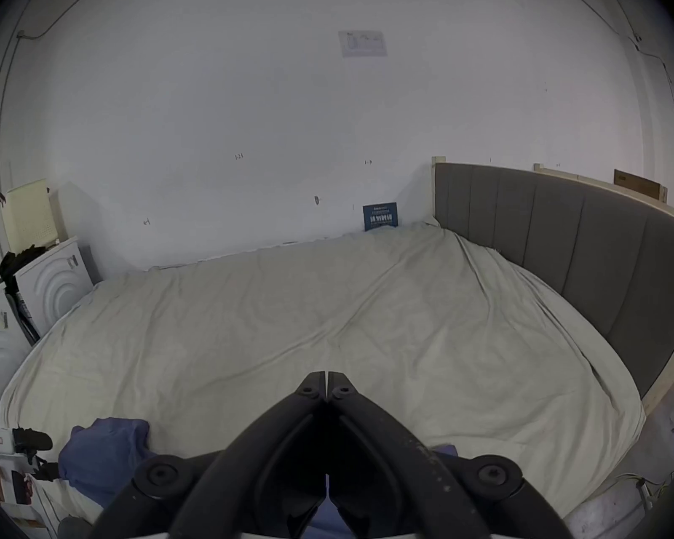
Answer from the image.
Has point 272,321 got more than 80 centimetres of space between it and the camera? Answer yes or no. no
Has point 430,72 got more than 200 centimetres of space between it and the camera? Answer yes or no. no
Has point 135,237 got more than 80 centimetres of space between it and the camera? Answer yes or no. yes
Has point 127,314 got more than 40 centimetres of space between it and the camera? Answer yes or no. yes
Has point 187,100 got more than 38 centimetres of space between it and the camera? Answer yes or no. yes
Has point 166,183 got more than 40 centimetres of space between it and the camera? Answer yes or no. yes
